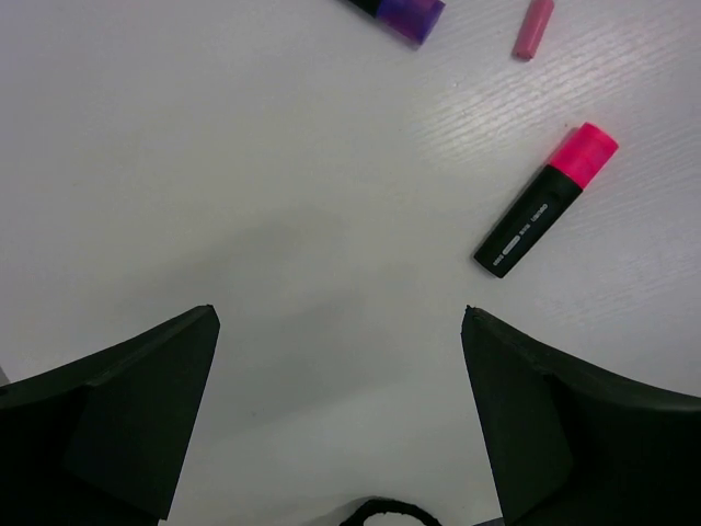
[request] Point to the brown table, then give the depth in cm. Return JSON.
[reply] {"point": null, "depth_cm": null}
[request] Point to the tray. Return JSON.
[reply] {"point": null}
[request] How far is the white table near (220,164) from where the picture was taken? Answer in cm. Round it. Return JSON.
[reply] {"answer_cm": 28}
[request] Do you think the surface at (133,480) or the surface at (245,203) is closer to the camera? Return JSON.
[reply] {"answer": "surface at (133,480)"}
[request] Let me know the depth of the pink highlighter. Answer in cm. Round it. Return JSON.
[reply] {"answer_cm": 26}
